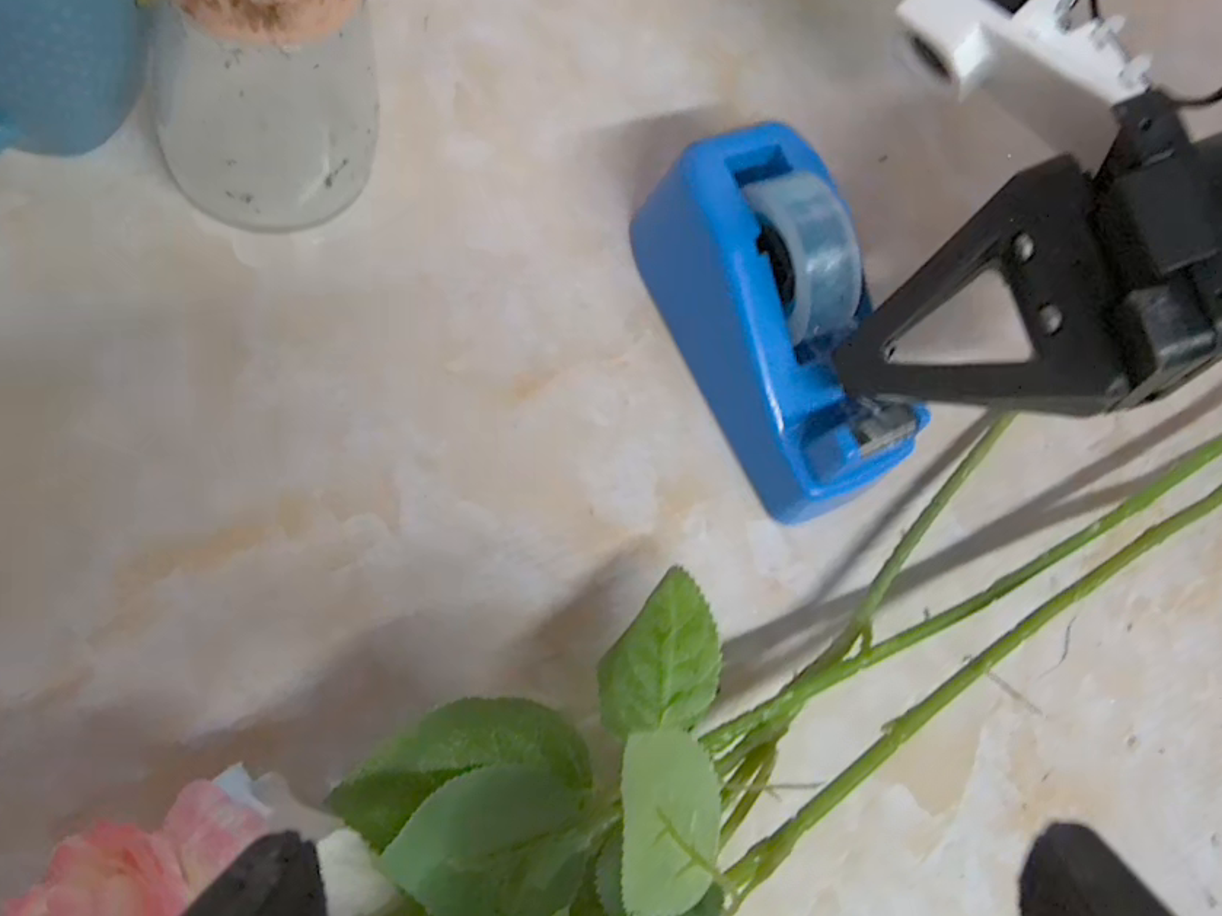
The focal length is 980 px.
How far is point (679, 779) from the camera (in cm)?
20.4
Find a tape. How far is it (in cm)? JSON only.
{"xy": [791, 201], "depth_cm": 30.5}
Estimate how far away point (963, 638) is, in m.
0.333
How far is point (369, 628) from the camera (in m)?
0.275
